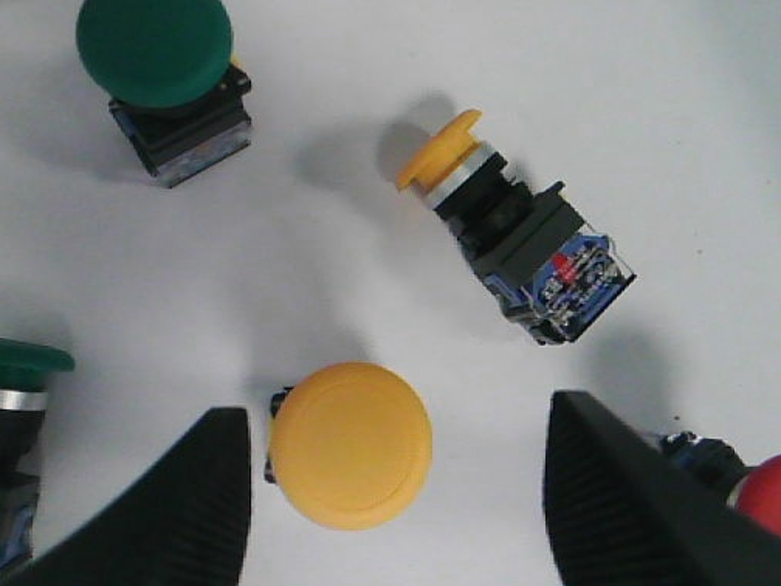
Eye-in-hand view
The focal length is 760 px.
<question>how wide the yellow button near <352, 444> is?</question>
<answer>3.8 centimetres</answer>
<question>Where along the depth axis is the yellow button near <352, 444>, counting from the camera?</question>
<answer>18.0 centimetres</answer>
